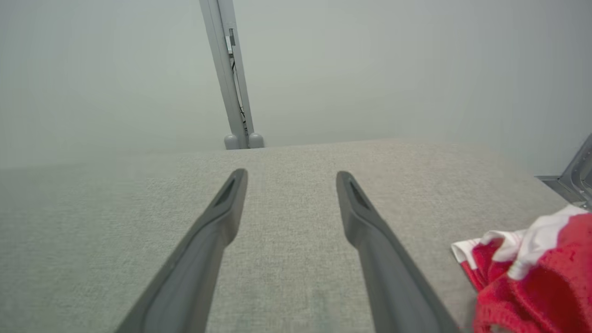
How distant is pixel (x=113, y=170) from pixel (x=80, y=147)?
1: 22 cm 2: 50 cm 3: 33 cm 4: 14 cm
2

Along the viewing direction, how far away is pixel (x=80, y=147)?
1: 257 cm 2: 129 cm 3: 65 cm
3

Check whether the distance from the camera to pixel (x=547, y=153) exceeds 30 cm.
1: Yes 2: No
1

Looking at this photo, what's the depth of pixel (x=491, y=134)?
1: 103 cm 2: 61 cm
2

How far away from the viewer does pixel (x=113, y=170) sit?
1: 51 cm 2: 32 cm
2

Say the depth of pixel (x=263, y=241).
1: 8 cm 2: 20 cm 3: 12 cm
2

